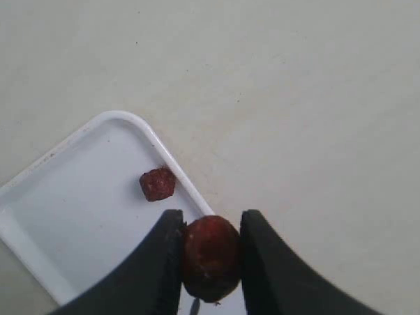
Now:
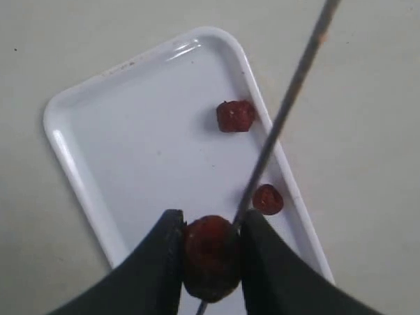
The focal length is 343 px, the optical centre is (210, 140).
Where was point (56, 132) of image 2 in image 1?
[3, 227]
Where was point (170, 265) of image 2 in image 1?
on the gripper
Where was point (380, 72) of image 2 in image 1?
[274, 121]
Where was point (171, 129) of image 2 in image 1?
[106, 204]
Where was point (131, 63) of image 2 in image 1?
[51, 155]
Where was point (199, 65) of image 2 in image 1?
[115, 143]
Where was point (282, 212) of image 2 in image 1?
hidden
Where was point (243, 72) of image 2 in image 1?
[153, 145]
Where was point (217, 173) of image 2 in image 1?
hidden
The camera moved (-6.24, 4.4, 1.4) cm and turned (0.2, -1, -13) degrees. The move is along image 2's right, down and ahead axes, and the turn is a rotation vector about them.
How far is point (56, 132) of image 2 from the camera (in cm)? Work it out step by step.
In image 1: (3, 227)
Lens distortion: small
Corrected for the turn = (3, 227) rotated by (-0.2, 1, 13) degrees = (-3, 180)
Shift in x = -3 - 56 = -59 px
Pixels from centre = -3 - 210 = -213 px
Depth = (focal length * move right - pixels from centre * move ahead) / shift = (343 * (-6.24) - (-213) * 1.4) / (-59) = (-2140.32 - (-298.2)) / (-59) = -1842.12 / (-59) = 31.2 cm
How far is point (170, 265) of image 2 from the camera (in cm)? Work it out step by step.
In image 1: it moves with the camera, so can't triangulate
Depth by eye: about 9.0 cm
